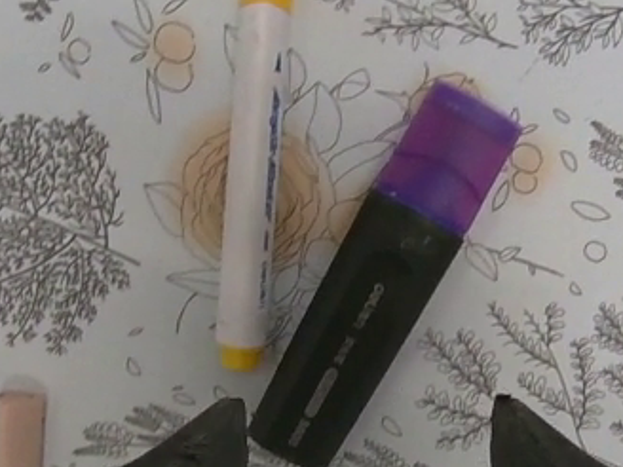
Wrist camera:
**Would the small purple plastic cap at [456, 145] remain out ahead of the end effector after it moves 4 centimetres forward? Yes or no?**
Yes.

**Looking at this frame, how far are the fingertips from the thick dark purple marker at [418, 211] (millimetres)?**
60

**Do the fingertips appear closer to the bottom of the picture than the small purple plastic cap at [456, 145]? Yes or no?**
Yes.

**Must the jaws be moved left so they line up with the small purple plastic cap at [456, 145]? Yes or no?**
No.

